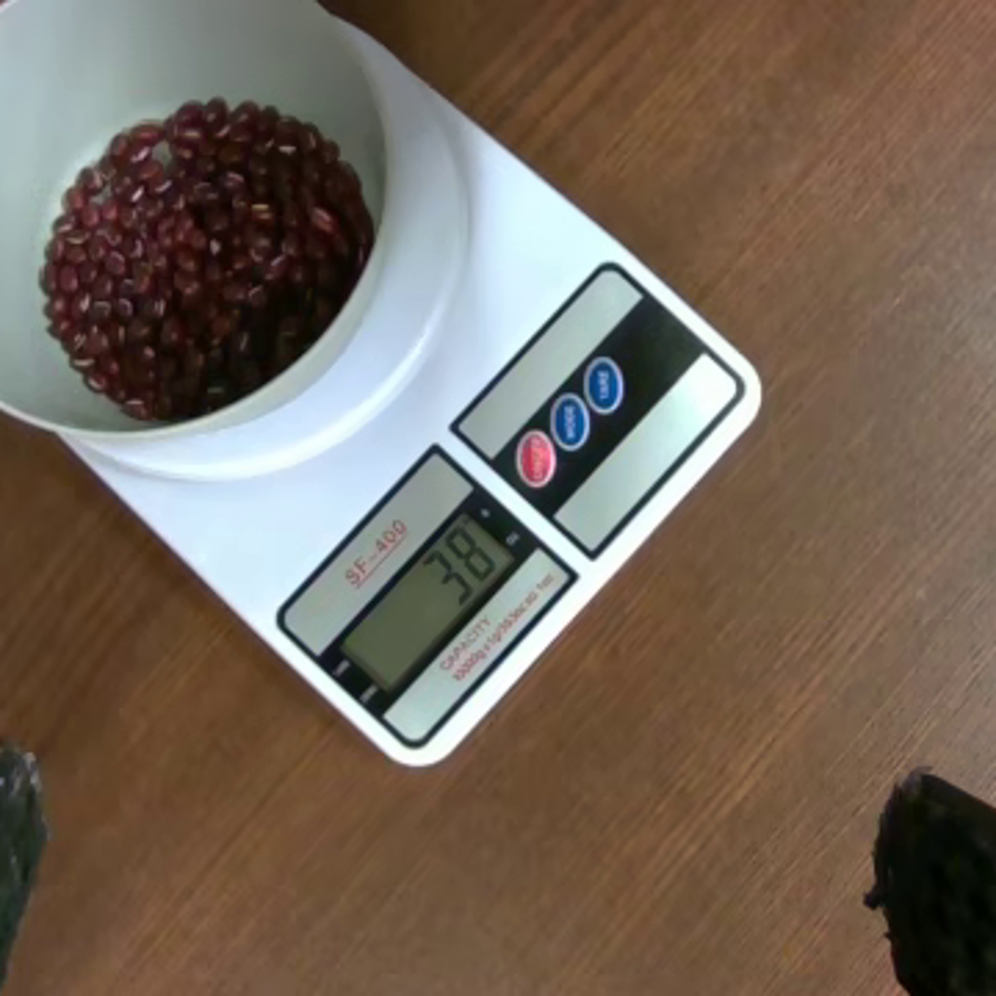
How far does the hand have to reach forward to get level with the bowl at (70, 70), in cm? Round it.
Around 19 centimeters
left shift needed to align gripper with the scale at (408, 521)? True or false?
True
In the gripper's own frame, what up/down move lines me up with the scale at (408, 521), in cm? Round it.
Down 5 centimeters
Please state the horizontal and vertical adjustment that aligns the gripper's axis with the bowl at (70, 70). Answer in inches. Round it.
Left 4 inches / up 3 inches
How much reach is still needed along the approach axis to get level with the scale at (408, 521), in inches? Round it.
Around 6 inches
